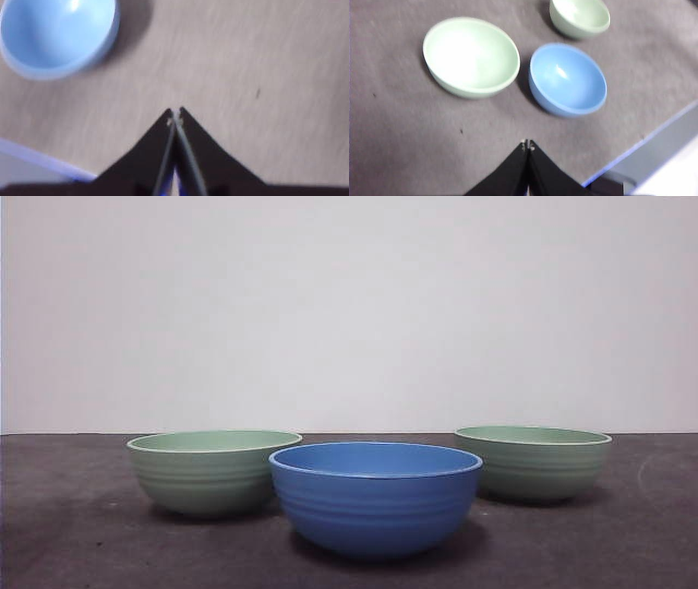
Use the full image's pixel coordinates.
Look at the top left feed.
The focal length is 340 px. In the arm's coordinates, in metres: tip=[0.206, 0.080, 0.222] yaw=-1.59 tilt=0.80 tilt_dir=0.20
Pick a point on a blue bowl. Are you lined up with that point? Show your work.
Blue bowl: pixel (57, 14)
Spot straight below the gripper: (223, 164)
Offset right in the image ~ -0.193 m
Offset up in the image ~ 0.177 m
Image right, in the arm's axes = (cos(yaw), sin(yaw)) = (cos(-1.59), sin(-1.59)) = (-0.019, -1.000)
Image up, in the arm's axes = (-sin(yaw), cos(yaw)) = (1.000, -0.019)
Move = offset right * image right + offset up * image up = -0.193 * (-0.019, -1.000) + 0.177 * (1.000, -0.019) = (0.181, 0.190) m
Goal = tip + move = (0.206, 0.080) + (0.181, 0.190) = (0.387, 0.270) m
Length of the move = sqrt(0.181**2 + 0.190**2) = 0.262 m
Lined up (within 0.02 m)? 0.262 >= 0.02, so no
